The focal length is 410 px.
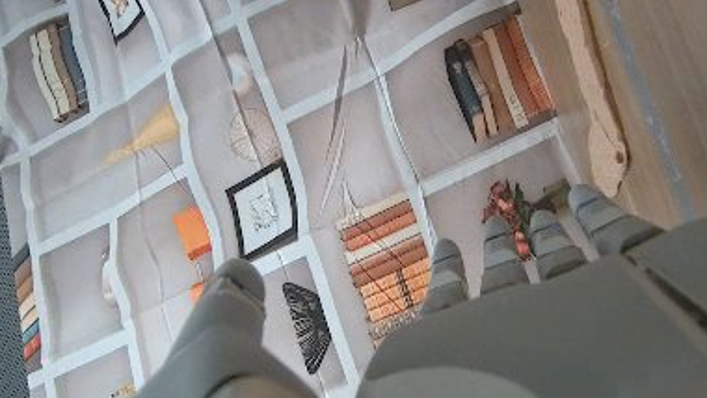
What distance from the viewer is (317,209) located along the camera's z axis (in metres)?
0.57

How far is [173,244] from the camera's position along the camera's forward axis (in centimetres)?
65.1

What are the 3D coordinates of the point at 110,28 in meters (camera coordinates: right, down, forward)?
(-0.380, -0.255, 0.747)

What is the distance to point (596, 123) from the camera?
301 mm

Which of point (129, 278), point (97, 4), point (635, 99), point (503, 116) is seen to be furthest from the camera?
point (97, 4)

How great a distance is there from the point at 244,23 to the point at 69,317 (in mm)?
474

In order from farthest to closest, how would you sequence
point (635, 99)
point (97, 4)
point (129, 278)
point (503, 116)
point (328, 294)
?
point (97, 4), point (129, 278), point (328, 294), point (503, 116), point (635, 99)

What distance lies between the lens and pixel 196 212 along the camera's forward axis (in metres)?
0.64

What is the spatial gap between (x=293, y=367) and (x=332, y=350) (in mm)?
58

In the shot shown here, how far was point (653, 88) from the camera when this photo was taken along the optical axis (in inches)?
7.73

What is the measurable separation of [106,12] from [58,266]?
37.6 centimetres

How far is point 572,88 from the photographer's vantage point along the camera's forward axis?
1.188ft

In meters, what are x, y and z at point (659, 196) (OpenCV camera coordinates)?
(0.195, -0.001, 0.232)

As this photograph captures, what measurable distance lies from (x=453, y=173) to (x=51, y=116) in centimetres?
67.0

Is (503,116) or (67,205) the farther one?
(67,205)

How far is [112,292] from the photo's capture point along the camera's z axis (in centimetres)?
68.2

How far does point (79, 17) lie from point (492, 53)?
0.69 metres

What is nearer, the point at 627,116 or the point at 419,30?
the point at 627,116

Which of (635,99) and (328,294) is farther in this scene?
(328,294)

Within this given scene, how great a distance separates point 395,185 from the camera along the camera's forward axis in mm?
532

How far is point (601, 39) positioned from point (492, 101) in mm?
248

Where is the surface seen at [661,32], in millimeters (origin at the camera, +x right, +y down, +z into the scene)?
(148, -74, 173)

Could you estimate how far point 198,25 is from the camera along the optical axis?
25.20 inches
